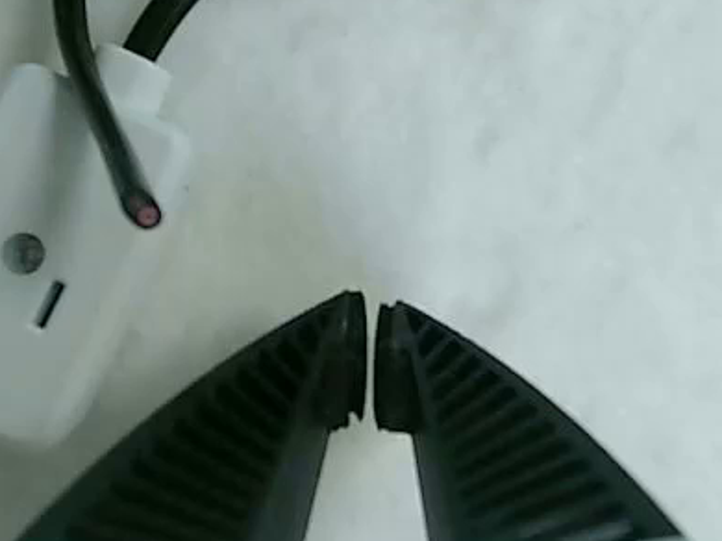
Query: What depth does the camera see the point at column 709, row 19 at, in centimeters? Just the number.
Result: 13.5
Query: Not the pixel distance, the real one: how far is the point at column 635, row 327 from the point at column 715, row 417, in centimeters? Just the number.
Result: 2.0
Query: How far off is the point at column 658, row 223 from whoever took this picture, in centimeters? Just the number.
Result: 13.5
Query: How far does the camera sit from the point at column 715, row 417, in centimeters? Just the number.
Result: 13.6
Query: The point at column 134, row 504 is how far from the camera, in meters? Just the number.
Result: 0.091
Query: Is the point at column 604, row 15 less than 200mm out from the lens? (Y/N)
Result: Y.
